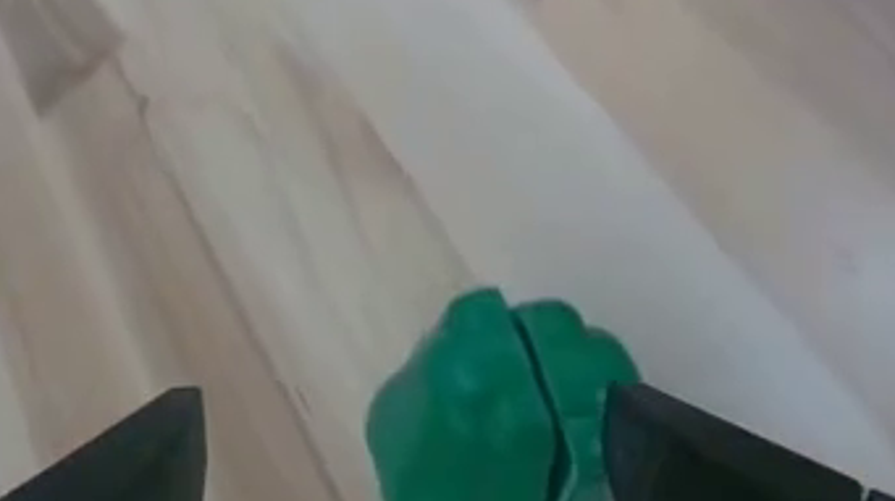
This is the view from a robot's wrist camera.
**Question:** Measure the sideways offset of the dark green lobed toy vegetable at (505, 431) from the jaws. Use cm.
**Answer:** Right 1.6 cm.

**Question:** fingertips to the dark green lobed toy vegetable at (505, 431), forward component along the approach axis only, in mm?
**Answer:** 17 mm.

